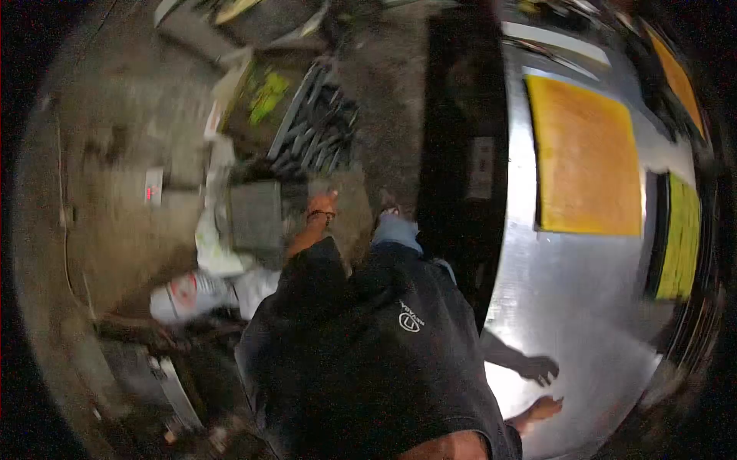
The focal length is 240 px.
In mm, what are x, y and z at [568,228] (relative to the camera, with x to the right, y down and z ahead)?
(485, -1, 438)

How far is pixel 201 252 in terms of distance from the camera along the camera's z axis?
56.73 inches

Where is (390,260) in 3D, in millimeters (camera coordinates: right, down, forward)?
(42, 78, 578)

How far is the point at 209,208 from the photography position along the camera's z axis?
4.921 feet

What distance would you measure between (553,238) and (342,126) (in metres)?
1.14

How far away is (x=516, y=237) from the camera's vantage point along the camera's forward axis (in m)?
0.50

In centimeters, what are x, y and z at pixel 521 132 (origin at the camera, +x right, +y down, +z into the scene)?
(37.5, -24.6, 47.6)

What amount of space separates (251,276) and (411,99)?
1.58 m

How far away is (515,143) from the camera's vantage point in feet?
1.62

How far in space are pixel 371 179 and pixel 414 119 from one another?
424 mm

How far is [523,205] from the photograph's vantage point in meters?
0.49

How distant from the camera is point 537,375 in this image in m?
0.48

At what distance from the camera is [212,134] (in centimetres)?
144.0

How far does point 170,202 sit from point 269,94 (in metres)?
1.33

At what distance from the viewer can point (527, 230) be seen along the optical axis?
1.614ft

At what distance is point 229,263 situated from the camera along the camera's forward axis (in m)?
1.52

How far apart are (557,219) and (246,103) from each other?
1262mm
